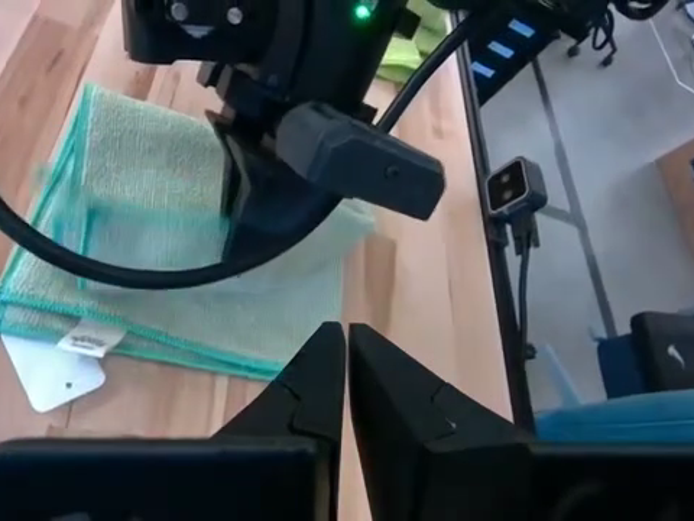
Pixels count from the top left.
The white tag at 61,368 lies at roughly 230 mm from the camera.
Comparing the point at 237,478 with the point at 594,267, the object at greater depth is the point at 594,267.
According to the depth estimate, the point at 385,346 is 92 mm from the camera.
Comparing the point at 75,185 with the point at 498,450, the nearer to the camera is the point at 498,450.
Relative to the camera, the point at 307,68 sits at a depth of 184 mm.
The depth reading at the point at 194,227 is 303 mm.
